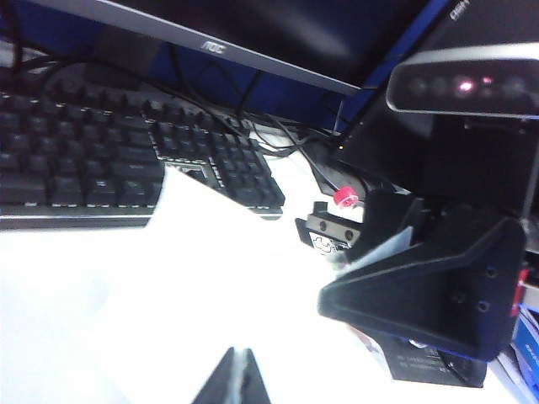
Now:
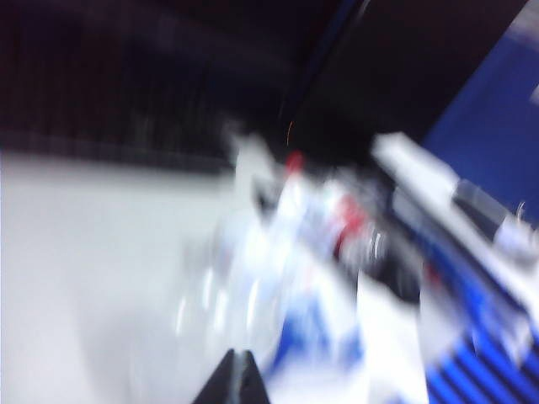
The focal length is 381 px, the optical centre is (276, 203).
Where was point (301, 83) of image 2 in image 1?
[364, 87]
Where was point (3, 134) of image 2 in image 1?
out of view
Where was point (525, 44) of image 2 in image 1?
out of view
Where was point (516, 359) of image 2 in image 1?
out of view
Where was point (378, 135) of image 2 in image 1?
hidden
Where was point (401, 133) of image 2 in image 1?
hidden
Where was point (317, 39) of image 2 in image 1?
[394, 36]
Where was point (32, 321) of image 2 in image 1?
out of view
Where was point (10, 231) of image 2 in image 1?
out of view
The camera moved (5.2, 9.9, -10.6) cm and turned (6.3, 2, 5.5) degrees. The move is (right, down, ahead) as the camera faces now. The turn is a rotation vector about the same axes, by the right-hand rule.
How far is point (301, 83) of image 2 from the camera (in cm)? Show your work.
Match in image 1: (364, 87)
Lens distortion: small
Corrected for the turn = (364, 87) rotated by (-6.3, -2, -5.5) degrees = (339, 125)
Parallax in y = 125 - 83 = 42 px
Pixels from centre = 125 - 203 = -78 px
Depth = (focal length * move down - pixels from centre * move ahead) / parallax = (381 * 9.9 - (-78) * (-10.6)) / 42 = (3771.9 - 826.8) / 42 = 2945.1 / 42 = 70.1 cm
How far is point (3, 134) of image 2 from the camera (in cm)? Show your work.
Match in image 1: out of view, so can't triangulate
Depth by eye: about 34.2 cm
